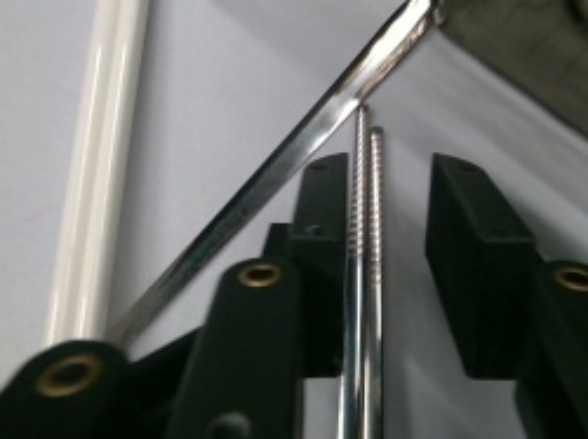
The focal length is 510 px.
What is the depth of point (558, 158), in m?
0.124
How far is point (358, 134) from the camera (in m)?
0.130
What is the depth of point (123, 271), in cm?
12.0
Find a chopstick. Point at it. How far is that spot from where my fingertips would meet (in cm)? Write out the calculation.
Where the fingertips would meet: at (378, 187), depth ~ 11.2 cm
Chopstick: at (88, 238), depth ~ 12.3 cm
Ahead = object depth - fingertip depth = 12.3 - 11.2 = 1.1 cm
Right of the fingertips ~ -6.9 cm
Down from the fingertips ~ 1.3 cm
Total distance = sqrt(ahead**2 + right**2 + down**2) = sqrt(1.1**2 + (-6.9)**2 + 1.3**2) = 7.1 cm
